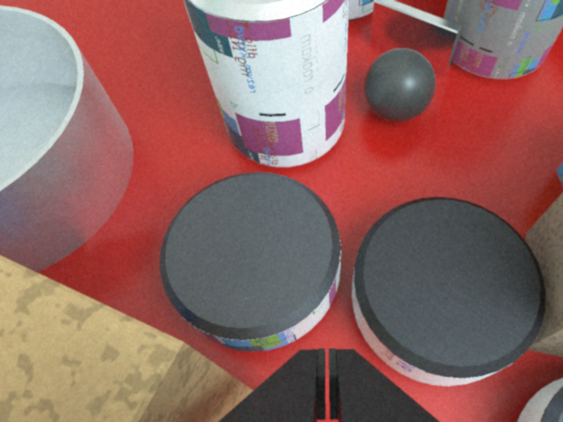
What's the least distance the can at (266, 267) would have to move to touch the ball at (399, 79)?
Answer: 7.2 centimeters
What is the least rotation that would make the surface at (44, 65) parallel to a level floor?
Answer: 89 deg
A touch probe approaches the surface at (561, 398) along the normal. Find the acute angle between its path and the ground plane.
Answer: 45 deg
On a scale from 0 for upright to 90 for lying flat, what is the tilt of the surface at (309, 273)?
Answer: 90 deg
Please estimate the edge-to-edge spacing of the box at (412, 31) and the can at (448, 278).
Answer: 11.3 centimeters
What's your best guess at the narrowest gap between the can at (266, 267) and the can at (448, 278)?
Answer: 0.7 centimeters
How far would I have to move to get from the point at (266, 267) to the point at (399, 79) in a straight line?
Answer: 12.9 centimeters
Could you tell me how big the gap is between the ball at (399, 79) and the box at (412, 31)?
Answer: 2.1 centimeters
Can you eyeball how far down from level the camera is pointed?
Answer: 61 deg
